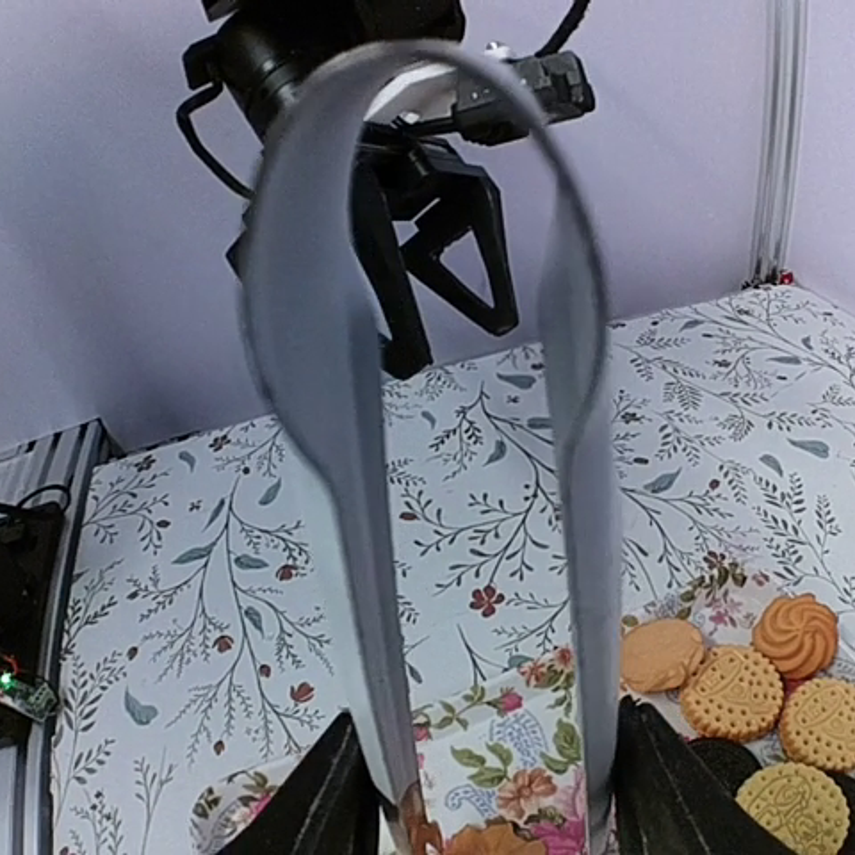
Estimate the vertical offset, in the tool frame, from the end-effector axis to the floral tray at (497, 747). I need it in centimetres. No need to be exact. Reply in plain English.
The gripper's vertical error to the floral tray at (497, 747), expressed in its own frame, is 14 centimeters down.

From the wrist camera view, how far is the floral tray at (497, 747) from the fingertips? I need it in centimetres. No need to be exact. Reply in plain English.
The floral tray at (497, 747) lies roughly 16 centimeters from the fingertips.

